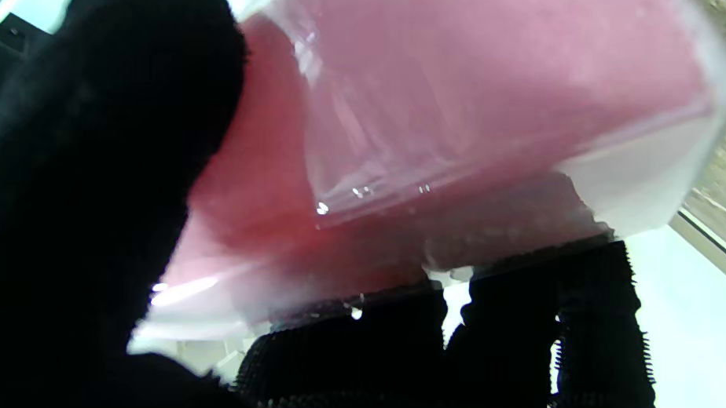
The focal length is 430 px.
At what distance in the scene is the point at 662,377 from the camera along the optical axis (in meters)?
0.442

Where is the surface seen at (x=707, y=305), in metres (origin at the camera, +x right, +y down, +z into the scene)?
(0.356, 0.105, 0.442)

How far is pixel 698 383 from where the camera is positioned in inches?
16.75

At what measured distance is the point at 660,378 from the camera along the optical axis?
0.443m

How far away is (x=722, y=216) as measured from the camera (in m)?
0.345

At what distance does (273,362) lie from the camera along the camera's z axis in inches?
4.04

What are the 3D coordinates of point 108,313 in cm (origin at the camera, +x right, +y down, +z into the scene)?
(-3.3, 1.4, 5.5)

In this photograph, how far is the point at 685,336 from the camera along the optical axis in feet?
1.455

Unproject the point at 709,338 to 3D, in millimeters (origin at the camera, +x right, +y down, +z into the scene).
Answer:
(349, 136, 433)

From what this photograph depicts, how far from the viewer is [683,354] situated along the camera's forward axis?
17.35 inches

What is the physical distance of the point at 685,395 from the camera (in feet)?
1.404

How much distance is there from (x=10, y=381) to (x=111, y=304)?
12mm

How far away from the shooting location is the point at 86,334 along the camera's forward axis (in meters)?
0.053
